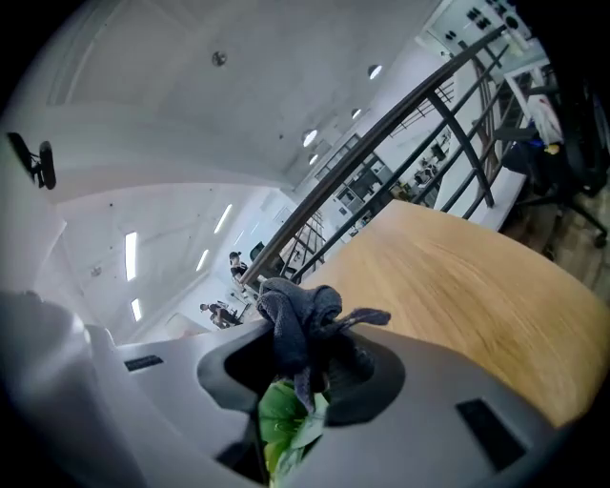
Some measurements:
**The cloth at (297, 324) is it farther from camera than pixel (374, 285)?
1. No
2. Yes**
1

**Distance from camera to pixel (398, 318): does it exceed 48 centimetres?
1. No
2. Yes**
1

